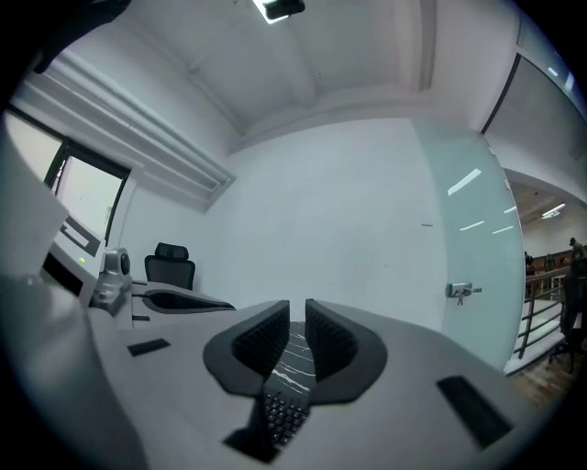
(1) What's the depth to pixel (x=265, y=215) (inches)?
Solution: 48.9 in
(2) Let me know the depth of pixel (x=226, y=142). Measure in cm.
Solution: 182.2 cm
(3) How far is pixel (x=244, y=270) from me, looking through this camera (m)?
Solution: 1.188 m
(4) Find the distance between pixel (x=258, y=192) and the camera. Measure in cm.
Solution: 135.0 cm
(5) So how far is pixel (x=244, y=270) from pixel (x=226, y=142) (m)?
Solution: 1.990 m
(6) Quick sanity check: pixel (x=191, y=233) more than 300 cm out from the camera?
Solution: no
